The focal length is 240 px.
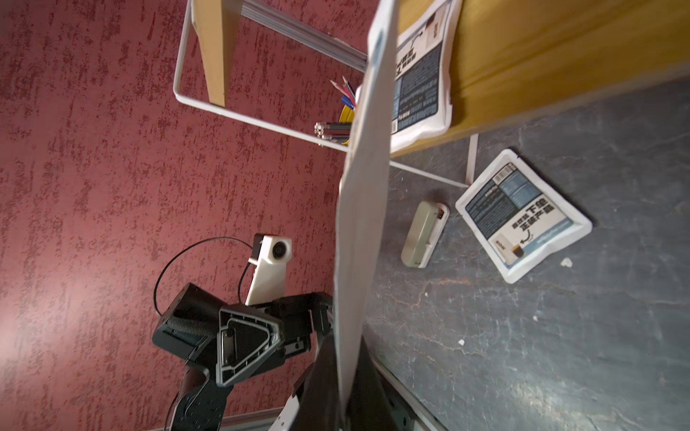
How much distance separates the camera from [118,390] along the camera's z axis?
0.55 m

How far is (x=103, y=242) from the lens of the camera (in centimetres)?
53.2

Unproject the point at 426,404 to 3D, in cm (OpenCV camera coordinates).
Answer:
(12.9, 27.2, 36.4)

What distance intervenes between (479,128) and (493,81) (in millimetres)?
29

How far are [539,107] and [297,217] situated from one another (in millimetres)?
630

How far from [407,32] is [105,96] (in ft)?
2.12

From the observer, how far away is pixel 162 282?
58.0cm

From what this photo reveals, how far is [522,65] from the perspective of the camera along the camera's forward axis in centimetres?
14.6

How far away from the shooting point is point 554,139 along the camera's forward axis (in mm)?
266

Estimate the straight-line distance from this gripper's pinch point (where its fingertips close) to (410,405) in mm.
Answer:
401

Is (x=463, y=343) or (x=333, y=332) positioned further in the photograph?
(x=463, y=343)

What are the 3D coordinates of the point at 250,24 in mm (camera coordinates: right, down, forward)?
(-240, -464, 645)

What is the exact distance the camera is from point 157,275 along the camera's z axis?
575 mm

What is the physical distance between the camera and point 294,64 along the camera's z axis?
2.290 ft

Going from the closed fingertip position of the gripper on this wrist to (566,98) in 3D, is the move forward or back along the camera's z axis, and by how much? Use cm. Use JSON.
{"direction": "forward", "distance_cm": 2.9}

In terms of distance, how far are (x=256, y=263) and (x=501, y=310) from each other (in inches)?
11.89

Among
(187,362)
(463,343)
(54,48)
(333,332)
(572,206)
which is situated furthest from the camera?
(54,48)

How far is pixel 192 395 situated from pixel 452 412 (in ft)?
1.10

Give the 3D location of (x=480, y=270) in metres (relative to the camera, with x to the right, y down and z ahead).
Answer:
(0.186, 0.074, 0.321)

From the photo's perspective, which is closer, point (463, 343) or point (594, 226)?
point (594, 226)

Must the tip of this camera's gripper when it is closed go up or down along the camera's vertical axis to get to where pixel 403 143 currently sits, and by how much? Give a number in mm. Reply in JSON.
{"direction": "up", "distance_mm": 110}

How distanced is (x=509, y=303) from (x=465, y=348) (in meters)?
0.09

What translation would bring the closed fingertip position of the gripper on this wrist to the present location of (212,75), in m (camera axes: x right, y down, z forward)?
(-0.081, -0.130, 0.058)

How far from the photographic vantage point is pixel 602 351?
0.691 ft

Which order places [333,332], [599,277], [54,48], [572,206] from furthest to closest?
1. [54,48]
2. [572,206]
3. [599,277]
4. [333,332]

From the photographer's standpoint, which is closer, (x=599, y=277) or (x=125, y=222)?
(x=599, y=277)

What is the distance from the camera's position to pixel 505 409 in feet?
0.89
